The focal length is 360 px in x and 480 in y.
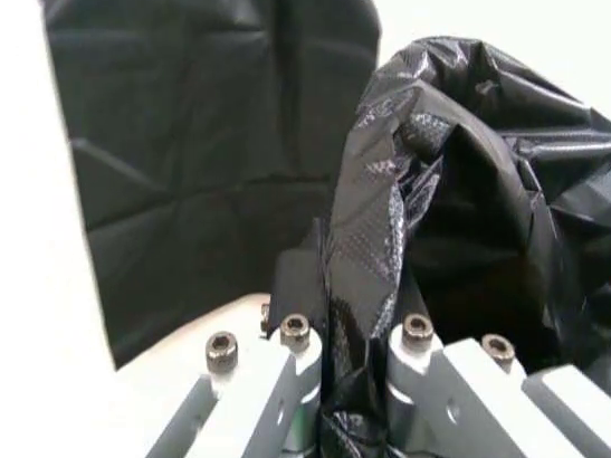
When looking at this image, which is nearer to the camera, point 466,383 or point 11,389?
point 466,383

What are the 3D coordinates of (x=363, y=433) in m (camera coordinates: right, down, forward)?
(0.015, 0.039, 0.091)

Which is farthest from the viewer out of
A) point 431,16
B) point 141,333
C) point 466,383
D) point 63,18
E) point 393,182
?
point 431,16

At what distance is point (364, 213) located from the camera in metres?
0.11

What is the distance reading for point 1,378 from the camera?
36.6cm

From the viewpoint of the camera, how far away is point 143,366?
1.400ft

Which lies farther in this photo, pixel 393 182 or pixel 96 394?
pixel 96 394

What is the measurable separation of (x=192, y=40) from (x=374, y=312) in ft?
0.97

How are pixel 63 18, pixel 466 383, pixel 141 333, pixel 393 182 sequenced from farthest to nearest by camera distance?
pixel 141 333, pixel 63 18, pixel 393 182, pixel 466 383

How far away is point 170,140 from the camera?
1.104 ft

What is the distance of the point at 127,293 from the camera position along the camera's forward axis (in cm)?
35.3

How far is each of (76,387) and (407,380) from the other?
0.45 metres

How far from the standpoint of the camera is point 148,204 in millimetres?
342

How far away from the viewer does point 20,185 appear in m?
0.32

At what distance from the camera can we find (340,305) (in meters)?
0.10

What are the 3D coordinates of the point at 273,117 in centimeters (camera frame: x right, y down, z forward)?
(-3.4, -8.9, 39.0)

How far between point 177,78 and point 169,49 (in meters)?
0.02

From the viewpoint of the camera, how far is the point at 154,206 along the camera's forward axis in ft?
1.14

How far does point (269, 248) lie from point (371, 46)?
0.664ft

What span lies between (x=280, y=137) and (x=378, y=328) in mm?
325

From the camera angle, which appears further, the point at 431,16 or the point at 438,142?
the point at 431,16

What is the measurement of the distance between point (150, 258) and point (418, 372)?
0.33 m

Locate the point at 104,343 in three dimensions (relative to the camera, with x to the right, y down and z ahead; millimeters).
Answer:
(-228, 97, 404)
